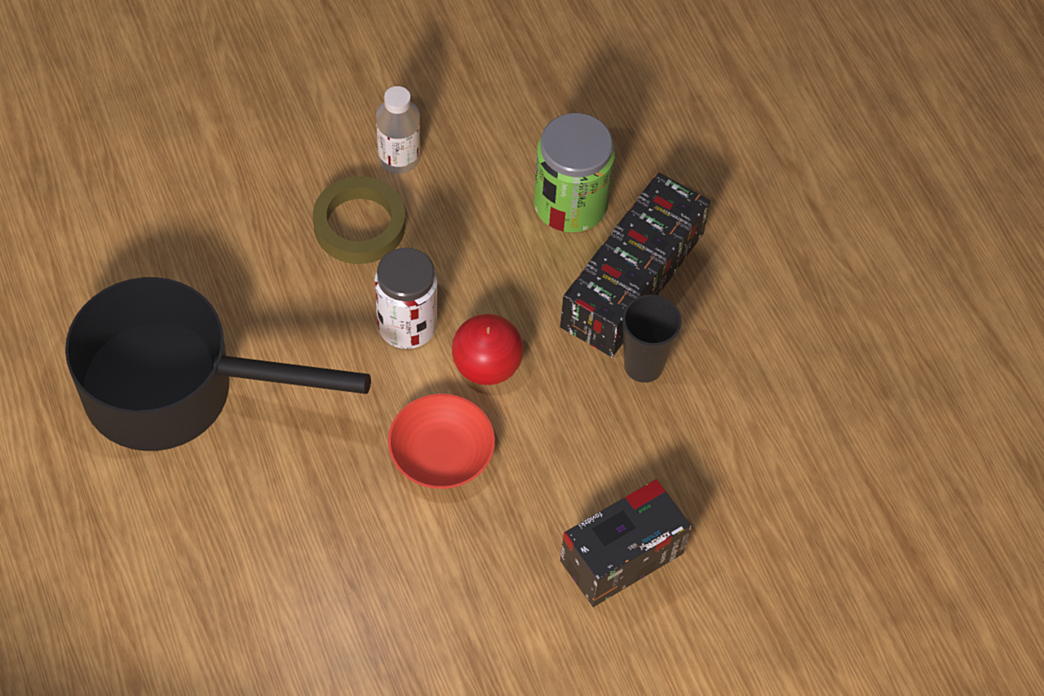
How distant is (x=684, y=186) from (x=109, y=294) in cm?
66.7

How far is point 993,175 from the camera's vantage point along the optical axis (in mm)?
2407

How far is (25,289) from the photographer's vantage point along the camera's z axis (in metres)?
2.278

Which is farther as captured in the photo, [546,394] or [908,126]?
[908,126]

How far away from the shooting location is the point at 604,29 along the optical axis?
2498mm

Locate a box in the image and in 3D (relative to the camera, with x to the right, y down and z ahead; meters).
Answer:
(625, 542), at (0.108, 0.203, 2.064)

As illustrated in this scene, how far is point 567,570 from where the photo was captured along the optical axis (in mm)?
2125

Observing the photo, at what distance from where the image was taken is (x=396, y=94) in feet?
7.505

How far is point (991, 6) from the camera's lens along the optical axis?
2540 millimetres

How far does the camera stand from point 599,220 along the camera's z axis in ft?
7.687

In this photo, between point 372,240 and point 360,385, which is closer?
point 360,385

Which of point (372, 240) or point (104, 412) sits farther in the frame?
point (372, 240)

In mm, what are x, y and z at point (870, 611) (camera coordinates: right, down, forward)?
(373, 282, 2116)

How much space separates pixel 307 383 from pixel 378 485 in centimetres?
14.6

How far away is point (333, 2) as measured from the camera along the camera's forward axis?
8.216 feet

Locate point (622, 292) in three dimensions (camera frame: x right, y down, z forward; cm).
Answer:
(11.3, -6.2, 222.0)

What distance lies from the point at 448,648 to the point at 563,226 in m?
0.538

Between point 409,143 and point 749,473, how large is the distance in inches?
22.02
